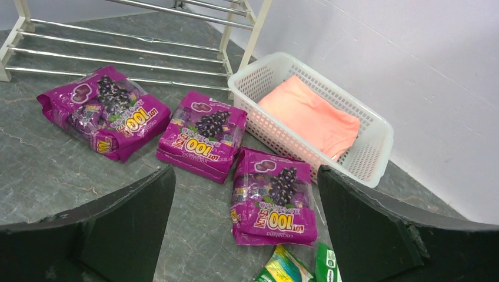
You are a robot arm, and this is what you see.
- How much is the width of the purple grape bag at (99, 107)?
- 15 cm
